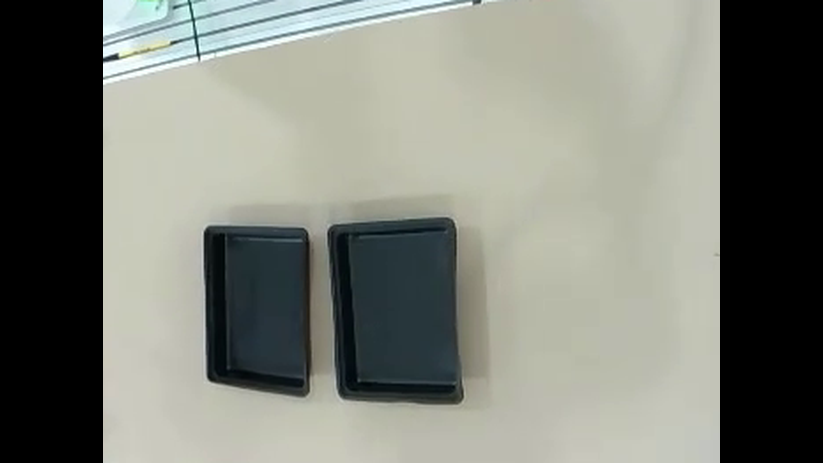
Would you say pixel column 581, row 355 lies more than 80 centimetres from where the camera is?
no
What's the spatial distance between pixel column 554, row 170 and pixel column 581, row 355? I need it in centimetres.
19.0 centimetres
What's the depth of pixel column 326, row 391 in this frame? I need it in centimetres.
71.3 centimetres
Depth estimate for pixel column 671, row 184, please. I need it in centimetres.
59.7 centimetres
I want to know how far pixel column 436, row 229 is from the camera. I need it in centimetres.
64.9 centimetres
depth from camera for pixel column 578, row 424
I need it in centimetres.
63.1 centimetres
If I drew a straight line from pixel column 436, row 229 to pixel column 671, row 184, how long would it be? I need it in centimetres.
24.3 centimetres
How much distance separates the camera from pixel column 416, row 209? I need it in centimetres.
67.6 centimetres
